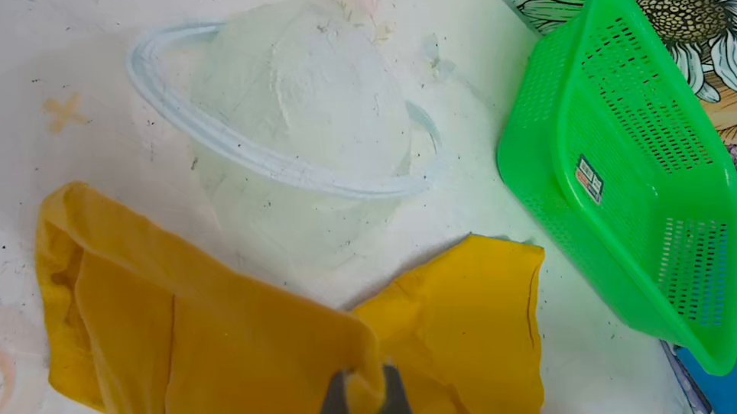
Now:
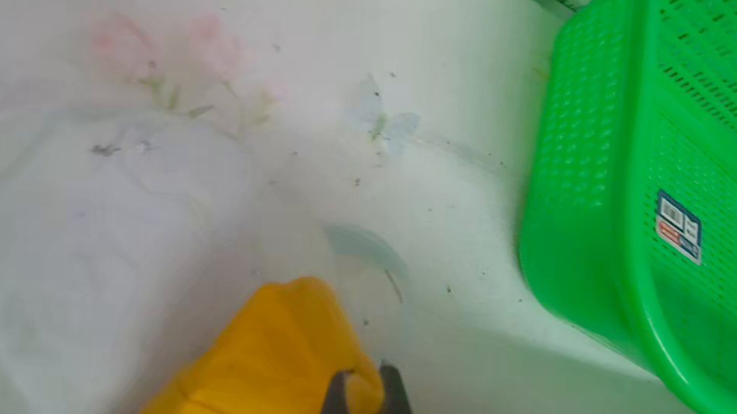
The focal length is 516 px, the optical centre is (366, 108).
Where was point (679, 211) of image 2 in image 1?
[591, 171]
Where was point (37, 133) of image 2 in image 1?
[297, 11]
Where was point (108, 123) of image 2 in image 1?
[324, 17]
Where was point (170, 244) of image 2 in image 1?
[342, 81]
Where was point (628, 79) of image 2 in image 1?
[569, 57]
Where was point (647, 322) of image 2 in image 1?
[561, 160]
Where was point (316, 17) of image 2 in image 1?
out of view
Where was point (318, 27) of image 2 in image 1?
[413, 2]
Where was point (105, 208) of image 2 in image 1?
[319, 54]
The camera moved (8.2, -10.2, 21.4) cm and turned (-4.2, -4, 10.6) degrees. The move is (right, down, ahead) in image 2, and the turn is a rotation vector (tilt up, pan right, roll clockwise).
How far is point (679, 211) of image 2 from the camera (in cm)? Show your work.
In image 1: (591, 171)
Lens distortion: small
With the camera's turn undone = (591, 171) rotated by (4.2, 4, -10.6) degrees = (639, 88)
Parallax in y = 88 - 211 = -123 px
Pixels from centre = 88 - 108 = -20 px
Depth = (focal length * move down - pixels from centre * move ahead) / parallax = (516 * (-10.2) - (-20) * 21.4) / (-123) = (-5263.2 - (-428)) / (-123) = -4835.2 / (-123) = 39.3 cm
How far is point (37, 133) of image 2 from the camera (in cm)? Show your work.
In image 1: (297, 11)
Lens distortion: small
With the camera's turn undone = (297, 11) rotated by (4.2, 4, -10.6) degrees = (312, -16)
Parallax in x = 312 - 37 = 275 px
Pixels from centre = 312 - 366 = -54 px
Depth = (focal length * move right - pixels from centre * move ahead) / parallax = (516 * 8.2 - (-54) * 21.4) / 275 = (4231.2 - (-1155.6)) / 275 = 5386.8 / 275 = 19.6 cm
